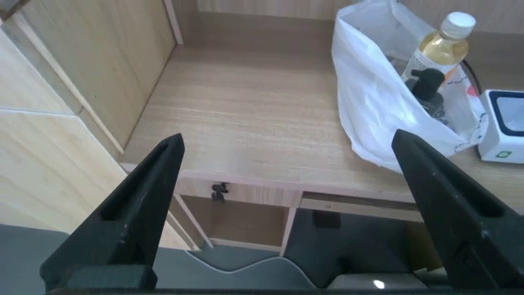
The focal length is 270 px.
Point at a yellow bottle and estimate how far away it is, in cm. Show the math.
Location: (440, 52)
Opposite edges: (423, 39), (459, 63)
Span in the image = √((459 - 423)² + (63 - 39)²) = 43 px
Actual span ≈ 6.4 cm
Depth = focal length × actual span / span in the image = 270 × 6.4 / 43 = 40.2 cm
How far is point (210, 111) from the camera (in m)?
0.517
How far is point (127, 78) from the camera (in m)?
0.456
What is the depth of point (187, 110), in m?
0.519
